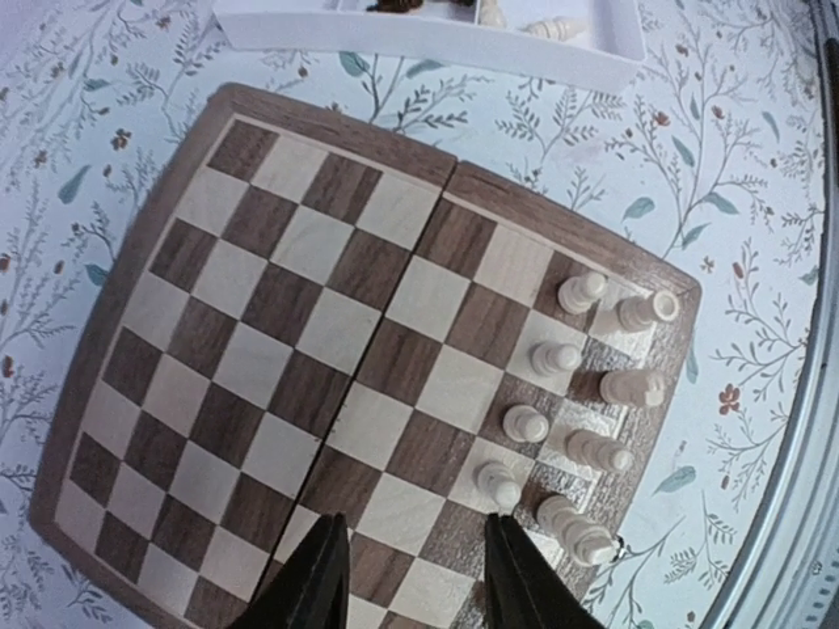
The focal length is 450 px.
Compared with the jaws, the pale pawn at pixel (x=578, y=294) is off to the right.
Compared with the jaws, the white partitioned tray at pixel (x=598, y=59) is off to the right.
Compared with the jaws, the board at pixel (x=328, y=300) is off to the left.
In the gripper frame, the vertical correction needed to align with the white partitioned tray at pixel (x=598, y=59) is 12.3 centimeters up.
In the gripper's forward direction, the gap from the tips to the board at pixel (x=328, y=300) measures 11.4 centimeters.
